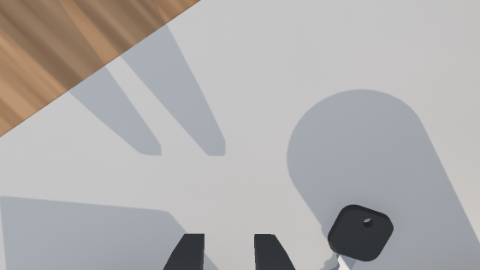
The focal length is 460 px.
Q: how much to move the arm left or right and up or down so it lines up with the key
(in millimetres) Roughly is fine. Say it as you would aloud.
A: right forty-nine millimetres, then down fourteen millimetres
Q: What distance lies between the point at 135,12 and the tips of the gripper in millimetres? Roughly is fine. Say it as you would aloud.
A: eighty-four millimetres
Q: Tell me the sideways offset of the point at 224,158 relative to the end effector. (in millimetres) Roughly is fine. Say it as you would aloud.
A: left two millimetres
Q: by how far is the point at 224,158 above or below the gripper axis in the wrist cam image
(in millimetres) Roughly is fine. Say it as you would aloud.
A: up twenty-one millimetres
